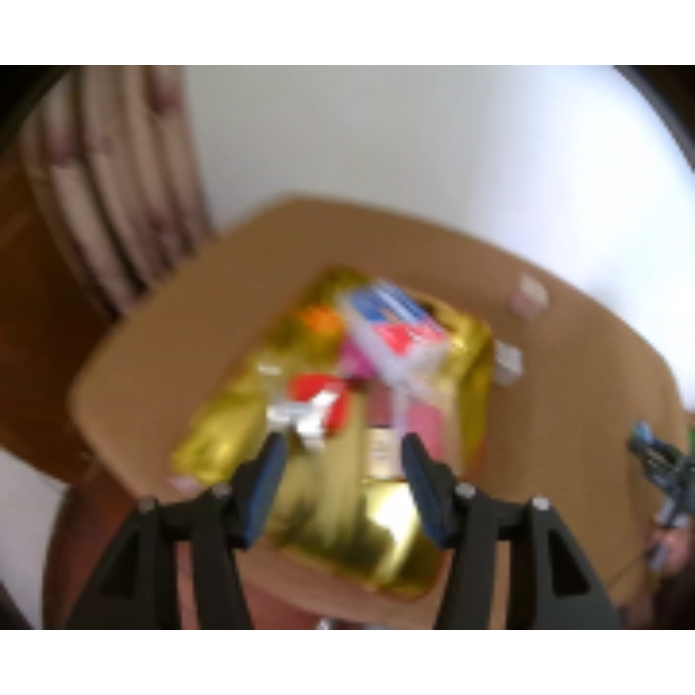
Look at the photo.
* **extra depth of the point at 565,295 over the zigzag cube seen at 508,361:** 15 cm
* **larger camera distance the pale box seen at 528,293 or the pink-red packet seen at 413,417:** The pale box
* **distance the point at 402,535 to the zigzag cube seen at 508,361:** 20 cm
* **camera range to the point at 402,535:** 17 cm
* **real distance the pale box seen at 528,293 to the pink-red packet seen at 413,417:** 29 cm
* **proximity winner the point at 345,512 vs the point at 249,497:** The point at 249,497
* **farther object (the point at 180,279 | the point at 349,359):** The point at 180,279
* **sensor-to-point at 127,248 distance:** 47 cm
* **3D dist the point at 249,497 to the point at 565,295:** 60 cm
